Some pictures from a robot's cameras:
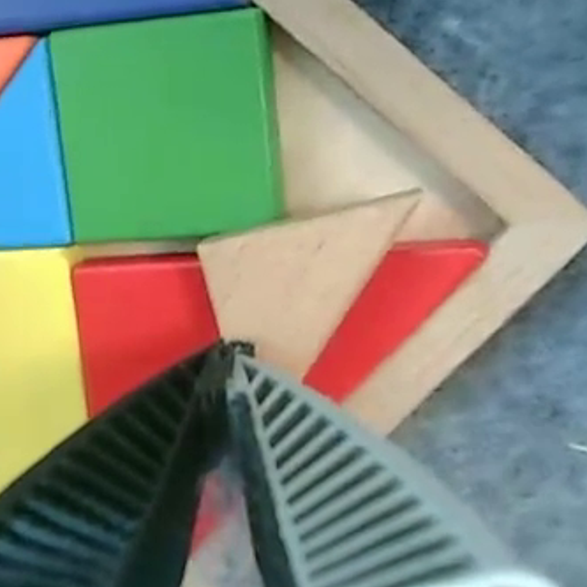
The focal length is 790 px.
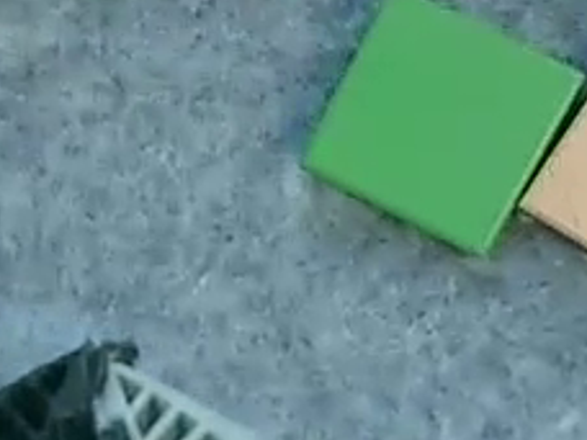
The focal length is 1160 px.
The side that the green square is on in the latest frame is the right.
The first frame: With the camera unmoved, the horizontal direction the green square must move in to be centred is right.
